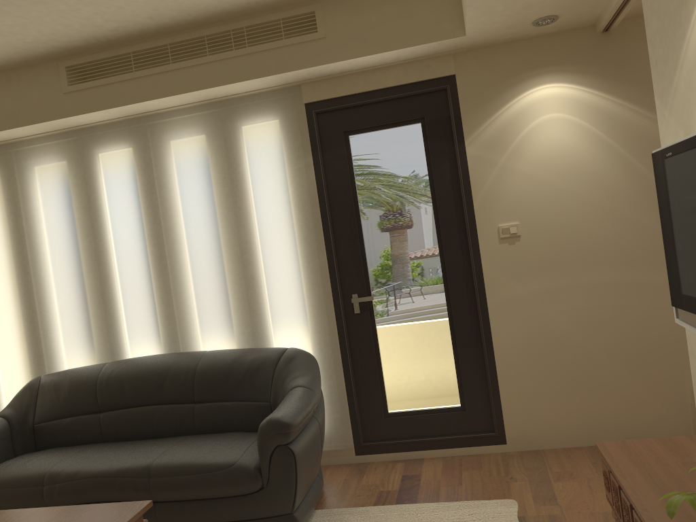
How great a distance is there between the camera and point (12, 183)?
449 cm

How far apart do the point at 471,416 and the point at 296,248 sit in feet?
5.30

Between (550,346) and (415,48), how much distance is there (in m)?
2.04

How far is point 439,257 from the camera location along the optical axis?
400 centimetres

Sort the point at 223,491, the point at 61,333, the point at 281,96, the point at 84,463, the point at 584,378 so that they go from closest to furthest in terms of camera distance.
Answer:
1. the point at 223,491
2. the point at 84,463
3. the point at 584,378
4. the point at 281,96
5. the point at 61,333

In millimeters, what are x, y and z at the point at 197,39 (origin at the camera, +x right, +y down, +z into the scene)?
(-975, -1433, 3905)

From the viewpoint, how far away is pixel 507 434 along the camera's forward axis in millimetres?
3914

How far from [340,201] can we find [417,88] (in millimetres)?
889

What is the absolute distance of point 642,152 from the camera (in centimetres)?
368

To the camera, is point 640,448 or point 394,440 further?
point 394,440

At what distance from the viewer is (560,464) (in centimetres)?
360

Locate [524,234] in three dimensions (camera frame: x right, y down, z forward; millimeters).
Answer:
(1122, -171, 3836)

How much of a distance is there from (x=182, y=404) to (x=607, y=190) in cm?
299

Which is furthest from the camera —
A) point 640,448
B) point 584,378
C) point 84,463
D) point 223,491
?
point 584,378

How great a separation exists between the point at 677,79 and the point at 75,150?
3.84 metres

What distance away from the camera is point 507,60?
381cm

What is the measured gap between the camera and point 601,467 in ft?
11.4

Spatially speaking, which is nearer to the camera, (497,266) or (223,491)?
(223,491)

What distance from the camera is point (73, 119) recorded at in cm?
414

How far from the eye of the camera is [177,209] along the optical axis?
167 inches

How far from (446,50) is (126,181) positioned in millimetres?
2387

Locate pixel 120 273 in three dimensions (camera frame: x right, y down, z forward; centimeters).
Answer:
(-164, 9, 436)

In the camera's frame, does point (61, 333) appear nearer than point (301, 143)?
No
